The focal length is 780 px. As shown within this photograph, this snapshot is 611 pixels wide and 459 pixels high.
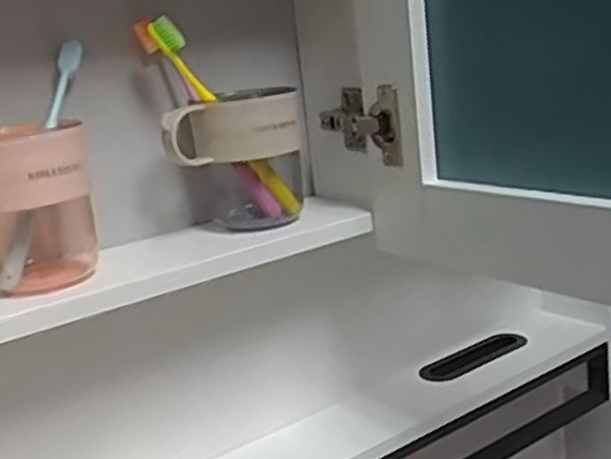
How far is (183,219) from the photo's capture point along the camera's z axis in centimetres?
62.2

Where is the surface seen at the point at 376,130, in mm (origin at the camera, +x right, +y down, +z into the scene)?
(53, -75, 594)

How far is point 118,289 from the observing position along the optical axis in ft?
1.750

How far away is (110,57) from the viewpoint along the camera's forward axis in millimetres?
576

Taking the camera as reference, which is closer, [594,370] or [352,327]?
[352,327]

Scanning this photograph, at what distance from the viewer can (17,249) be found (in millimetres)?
497

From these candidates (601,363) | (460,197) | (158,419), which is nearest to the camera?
(460,197)

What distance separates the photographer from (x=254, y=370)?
699 mm

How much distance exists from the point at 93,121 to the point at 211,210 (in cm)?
11.3

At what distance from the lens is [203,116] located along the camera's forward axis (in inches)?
22.60

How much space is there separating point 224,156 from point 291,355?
0.687ft

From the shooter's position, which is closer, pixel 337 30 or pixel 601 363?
pixel 337 30

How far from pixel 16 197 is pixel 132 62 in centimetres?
16.0

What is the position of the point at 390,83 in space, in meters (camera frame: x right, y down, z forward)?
(0.061, -0.104, 0.560)

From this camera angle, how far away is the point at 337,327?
691mm

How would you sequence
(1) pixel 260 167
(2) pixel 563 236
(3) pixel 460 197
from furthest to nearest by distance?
(1) pixel 260 167 > (3) pixel 460 197 > (2) pixel 563 236

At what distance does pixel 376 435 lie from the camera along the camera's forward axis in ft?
2.276

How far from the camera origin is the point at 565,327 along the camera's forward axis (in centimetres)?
79.4

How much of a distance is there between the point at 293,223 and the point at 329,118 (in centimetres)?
9.1

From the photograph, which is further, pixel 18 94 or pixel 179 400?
pixel 179 400

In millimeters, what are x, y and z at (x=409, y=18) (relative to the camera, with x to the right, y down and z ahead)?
(71, -144, 535)

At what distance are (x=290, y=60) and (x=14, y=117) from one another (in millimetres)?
237

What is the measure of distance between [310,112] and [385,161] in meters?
0.116
